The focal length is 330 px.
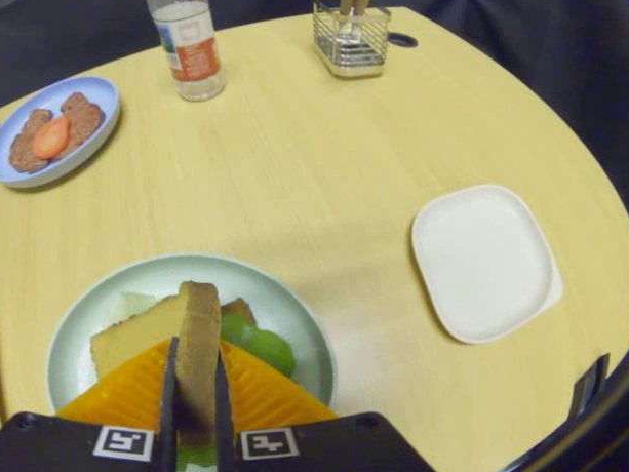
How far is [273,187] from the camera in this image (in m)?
0.30

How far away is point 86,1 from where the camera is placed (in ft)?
1.12

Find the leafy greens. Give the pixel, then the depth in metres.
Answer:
(265, 346), 0.191 metres

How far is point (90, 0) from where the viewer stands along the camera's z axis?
1.131ft

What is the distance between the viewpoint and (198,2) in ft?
0.78

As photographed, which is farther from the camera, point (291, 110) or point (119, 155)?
point (291, 110)

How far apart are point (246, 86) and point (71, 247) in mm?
314

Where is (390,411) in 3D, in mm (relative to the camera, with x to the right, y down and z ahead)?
(69, 144, 203)

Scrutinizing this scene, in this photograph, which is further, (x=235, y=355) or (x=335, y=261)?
(x=335, y=261)

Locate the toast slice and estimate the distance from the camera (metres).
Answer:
(199,358), 0.114 metres

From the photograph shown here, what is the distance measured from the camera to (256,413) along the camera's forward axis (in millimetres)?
89

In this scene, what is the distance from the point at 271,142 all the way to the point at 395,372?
0.28 metres

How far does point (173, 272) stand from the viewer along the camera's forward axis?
23.0 cm

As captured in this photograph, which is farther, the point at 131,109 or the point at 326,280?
the point at 131,109

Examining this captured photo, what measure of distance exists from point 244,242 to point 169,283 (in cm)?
7.2

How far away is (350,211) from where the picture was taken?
0.29 metres

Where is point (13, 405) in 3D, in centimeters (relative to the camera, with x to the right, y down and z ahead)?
(-22.9, 18.9, 15.6)

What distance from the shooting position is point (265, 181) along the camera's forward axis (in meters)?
0.30

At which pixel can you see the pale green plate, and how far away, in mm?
[78,325], 195 mm

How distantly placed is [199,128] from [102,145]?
0.405ft
